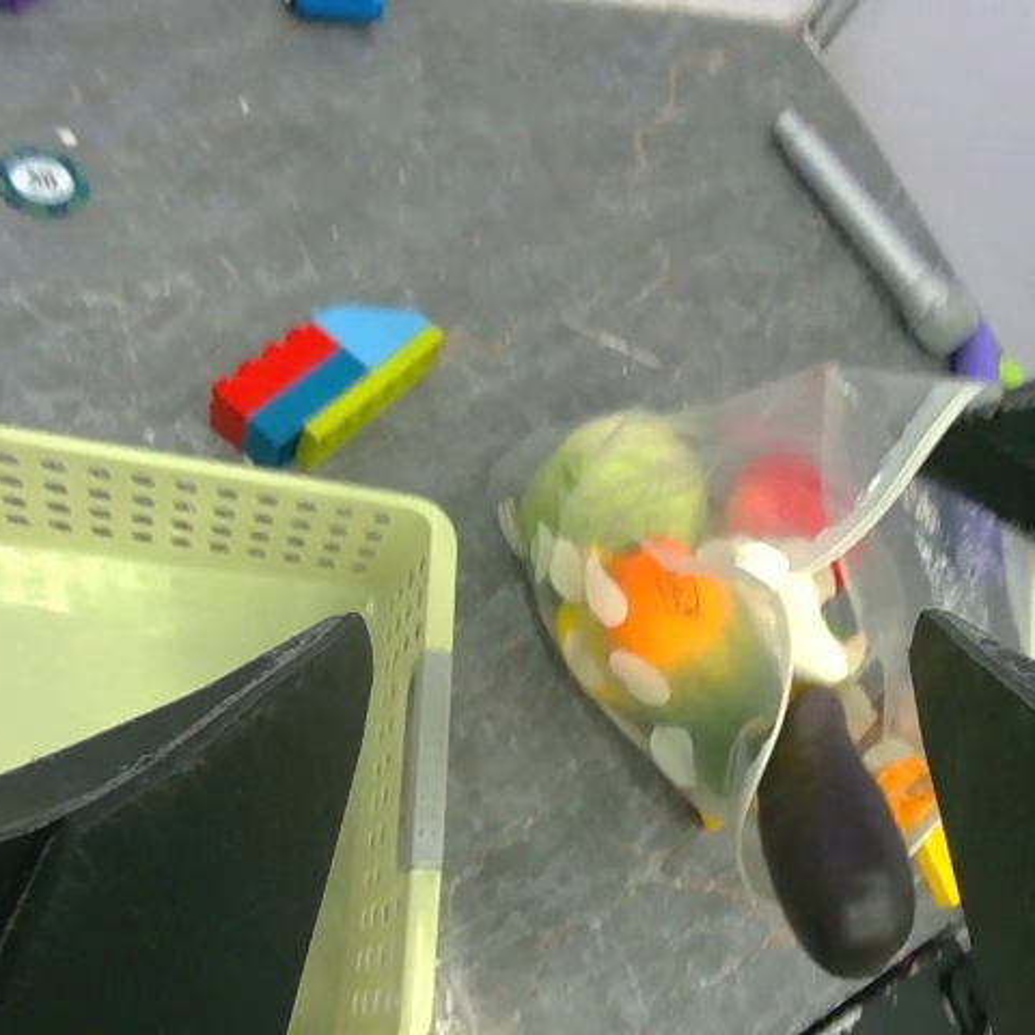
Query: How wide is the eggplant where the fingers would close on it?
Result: Best guess: 4.2 cm.
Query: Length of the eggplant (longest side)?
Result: Somewhere around 8.3 cm.
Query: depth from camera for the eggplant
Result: Somewhere near 28.1 cm.
